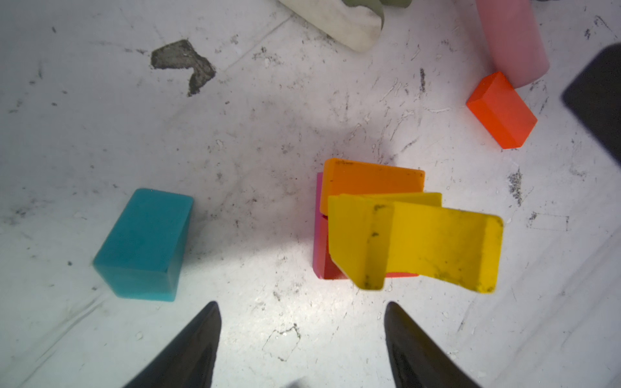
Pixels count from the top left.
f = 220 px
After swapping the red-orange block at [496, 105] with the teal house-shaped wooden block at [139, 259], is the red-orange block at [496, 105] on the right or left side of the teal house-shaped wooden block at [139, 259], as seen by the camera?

left

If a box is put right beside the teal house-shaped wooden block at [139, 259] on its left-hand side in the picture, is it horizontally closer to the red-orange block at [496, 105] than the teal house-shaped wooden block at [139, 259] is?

no

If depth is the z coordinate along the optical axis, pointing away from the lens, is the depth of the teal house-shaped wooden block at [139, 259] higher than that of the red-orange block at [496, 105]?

no

